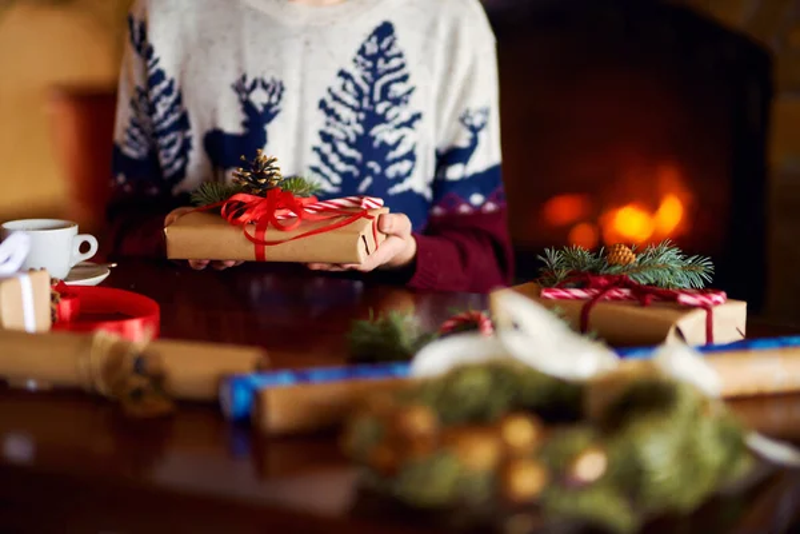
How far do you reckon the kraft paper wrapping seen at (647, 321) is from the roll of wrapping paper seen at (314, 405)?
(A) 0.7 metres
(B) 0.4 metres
B
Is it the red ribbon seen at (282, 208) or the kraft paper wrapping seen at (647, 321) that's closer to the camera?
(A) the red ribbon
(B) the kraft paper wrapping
B
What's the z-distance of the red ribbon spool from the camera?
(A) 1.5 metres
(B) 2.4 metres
A
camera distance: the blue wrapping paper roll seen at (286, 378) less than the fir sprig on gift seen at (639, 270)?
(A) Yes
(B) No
A
